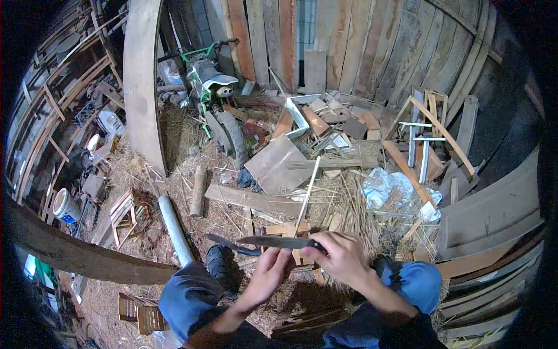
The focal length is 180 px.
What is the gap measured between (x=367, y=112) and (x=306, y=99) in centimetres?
50.8

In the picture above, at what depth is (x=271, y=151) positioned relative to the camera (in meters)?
0.988

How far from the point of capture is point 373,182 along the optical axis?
954mm

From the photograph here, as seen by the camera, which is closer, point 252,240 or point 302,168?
point 252,240

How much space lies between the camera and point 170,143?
1185mm

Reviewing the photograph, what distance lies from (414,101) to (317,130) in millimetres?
697

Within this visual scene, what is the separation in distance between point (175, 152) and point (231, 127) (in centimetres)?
61.8

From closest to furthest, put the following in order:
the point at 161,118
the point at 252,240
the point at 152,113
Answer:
1. the point at 252,240
2. the point at 152,113
3. the point at 161,118

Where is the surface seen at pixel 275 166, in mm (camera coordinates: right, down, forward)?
(-25, -60, 979)

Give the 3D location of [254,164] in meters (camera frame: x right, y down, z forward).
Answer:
(-0.142, -0.073, 1.003)

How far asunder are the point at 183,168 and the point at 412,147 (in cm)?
156.9

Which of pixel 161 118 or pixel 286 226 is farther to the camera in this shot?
pixel 161 118

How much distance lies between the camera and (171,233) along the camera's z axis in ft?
2.571

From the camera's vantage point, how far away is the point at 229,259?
755mm

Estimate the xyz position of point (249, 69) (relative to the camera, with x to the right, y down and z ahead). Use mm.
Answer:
(-251, -888, 1274)

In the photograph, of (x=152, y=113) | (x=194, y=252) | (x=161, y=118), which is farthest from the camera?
(x=161, y=118)

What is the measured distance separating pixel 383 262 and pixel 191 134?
4.929 ft

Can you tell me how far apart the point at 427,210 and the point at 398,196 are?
23.1 centimetres

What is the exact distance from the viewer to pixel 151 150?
1034 mm

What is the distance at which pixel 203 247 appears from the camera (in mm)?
824

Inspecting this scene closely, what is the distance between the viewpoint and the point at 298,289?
0.702 meters

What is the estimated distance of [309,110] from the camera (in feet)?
4.042

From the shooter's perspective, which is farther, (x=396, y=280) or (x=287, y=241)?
(x=396, y=280)
